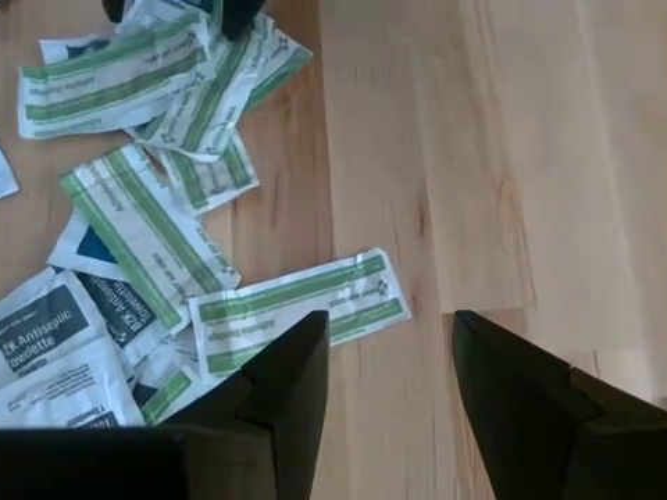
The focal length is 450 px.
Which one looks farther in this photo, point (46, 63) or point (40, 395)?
point (46, 63)

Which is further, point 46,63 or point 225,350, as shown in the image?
point 46,63

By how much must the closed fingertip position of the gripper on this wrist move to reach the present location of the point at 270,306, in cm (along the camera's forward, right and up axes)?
(7.9, -4.2, -0.4)

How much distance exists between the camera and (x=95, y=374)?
0.571 ft

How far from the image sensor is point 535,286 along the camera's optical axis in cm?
19.8

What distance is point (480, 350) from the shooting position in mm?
85

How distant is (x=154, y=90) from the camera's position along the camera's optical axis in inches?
7.90

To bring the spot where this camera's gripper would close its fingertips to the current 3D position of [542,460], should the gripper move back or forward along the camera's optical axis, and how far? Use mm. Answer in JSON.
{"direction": "back", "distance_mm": 44}

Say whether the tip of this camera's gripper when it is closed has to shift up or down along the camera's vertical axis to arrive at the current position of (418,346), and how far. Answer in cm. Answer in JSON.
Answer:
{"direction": "down", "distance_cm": 2.2}

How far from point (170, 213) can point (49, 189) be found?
5.3 cm

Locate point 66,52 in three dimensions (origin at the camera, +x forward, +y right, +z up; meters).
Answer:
(0.206, -0.120, 0.089)

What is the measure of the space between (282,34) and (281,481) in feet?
0.661

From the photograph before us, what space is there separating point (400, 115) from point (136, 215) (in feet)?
0.411

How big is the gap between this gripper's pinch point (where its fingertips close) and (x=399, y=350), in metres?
0.085

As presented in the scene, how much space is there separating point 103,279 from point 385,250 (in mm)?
117

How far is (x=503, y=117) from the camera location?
21.4 cm

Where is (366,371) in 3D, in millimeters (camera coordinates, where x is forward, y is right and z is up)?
(187, 14, -51)

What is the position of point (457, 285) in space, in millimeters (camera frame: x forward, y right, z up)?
(196, 55, -16)

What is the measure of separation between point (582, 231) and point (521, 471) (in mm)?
165

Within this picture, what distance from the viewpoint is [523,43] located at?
0.223m

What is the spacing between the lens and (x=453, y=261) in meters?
0.199

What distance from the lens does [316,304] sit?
0.190 metres

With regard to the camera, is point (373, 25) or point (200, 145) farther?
point (373, 25)

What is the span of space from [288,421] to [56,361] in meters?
0.148

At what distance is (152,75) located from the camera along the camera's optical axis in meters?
0.202
